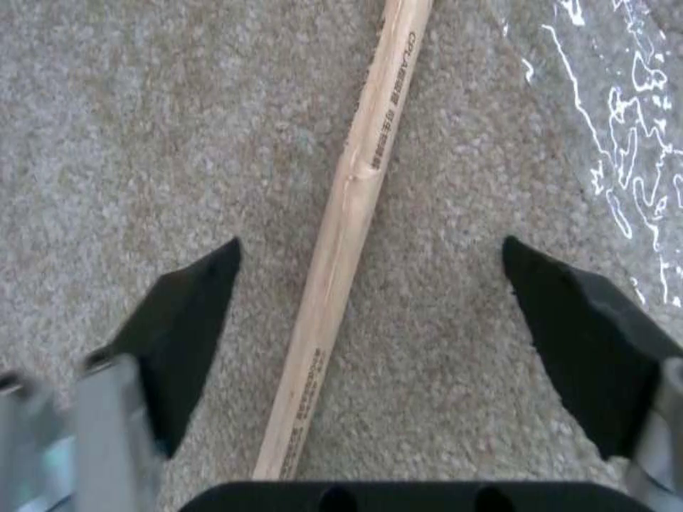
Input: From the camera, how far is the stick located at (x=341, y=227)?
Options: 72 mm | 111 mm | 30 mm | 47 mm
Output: 111 mm
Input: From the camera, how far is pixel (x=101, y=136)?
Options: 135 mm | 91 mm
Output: 135 mm
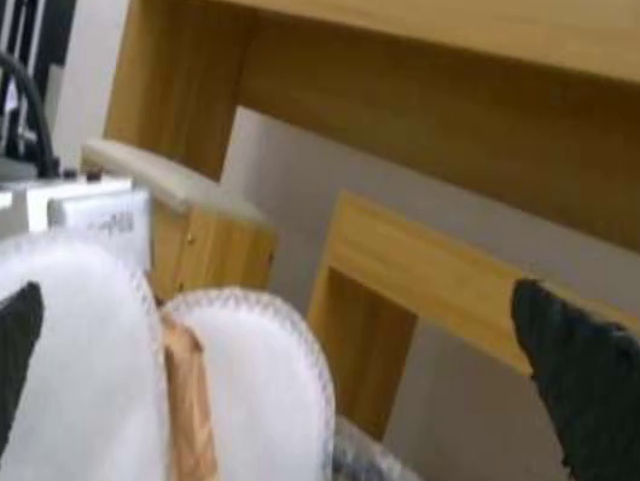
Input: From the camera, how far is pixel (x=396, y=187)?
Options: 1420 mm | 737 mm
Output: 1420 mm
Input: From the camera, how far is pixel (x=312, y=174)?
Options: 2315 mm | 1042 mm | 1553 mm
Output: 1553 mm
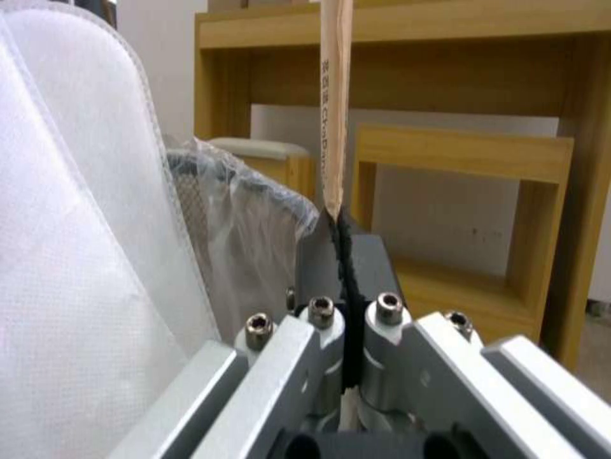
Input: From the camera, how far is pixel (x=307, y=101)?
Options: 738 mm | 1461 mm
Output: 1461 mm
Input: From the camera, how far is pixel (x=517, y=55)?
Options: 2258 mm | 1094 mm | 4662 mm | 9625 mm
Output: 1094 mm
